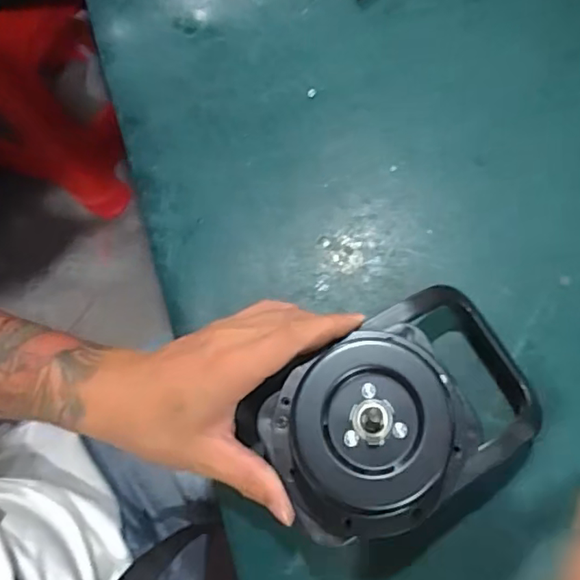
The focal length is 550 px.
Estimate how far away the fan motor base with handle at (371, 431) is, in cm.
33.5
